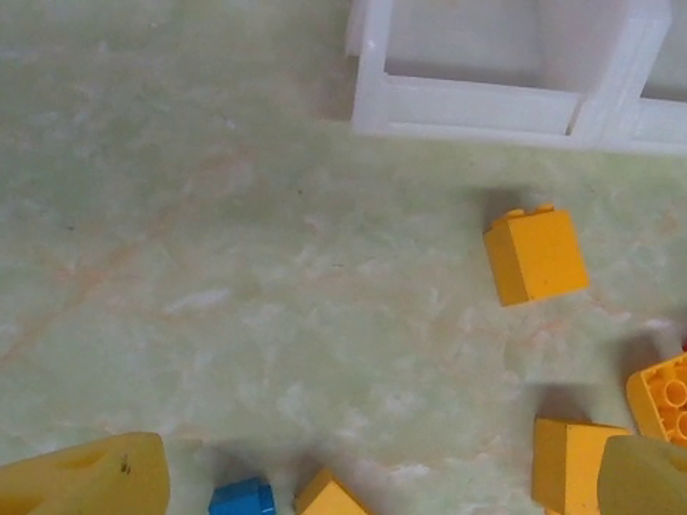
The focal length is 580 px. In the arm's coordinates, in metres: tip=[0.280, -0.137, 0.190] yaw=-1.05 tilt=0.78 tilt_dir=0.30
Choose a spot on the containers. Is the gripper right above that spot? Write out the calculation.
Containers: pixel (465, 110)
Where the gripper would land: (300, 403)
Gap right in the picture ≈ 0.066 m
Gap up in the picture ≈ 0.131 m
Picture right, in the arm's axes = (cos(yaw), sin(yaw)) = (cos(-1.05), sin(-1.05)) = (0.498, -0.867)
Picture up, in the arm's axes = (-sin(yaw), cos(yaw)) = (0.867, 0.498)
Move = gap right × picture right + gap up × picture up = 0.066 × (0.498, -0.867) + 0.131 × (0.867, 0.498) = (0.146, 0.008) m
New position = tip + move = (0.280, -0.137) + (0.146, 0.008) = (0.426, -0.129) m
Distance to move = √(0.146² + 0.008²) = 0.146 m
Lined up (within 0.02 m)? 0.146 ≥ 0.02, so no
